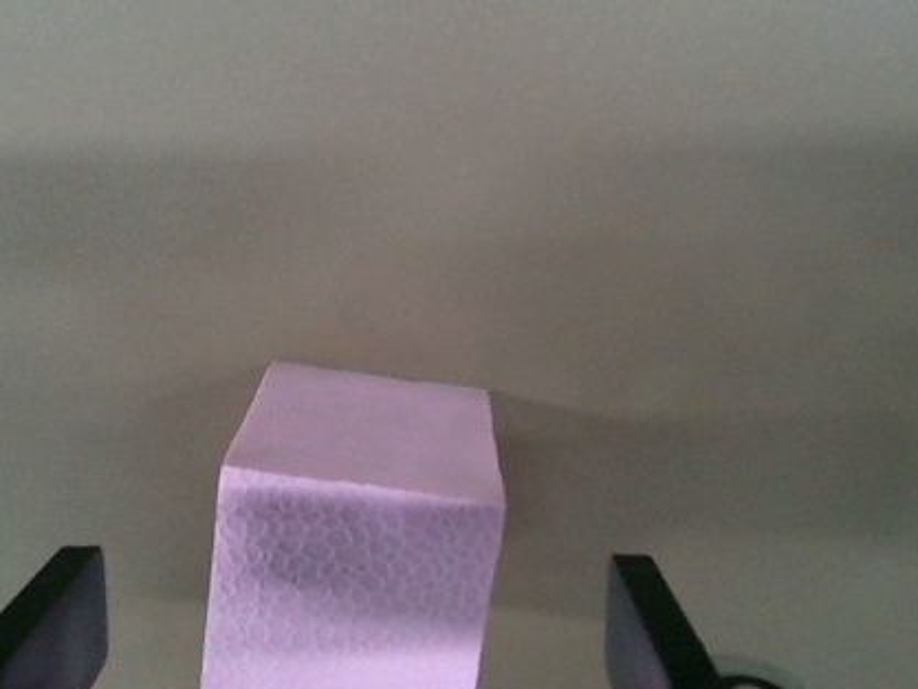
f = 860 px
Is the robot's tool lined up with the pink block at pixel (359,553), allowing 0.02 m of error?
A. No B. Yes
B
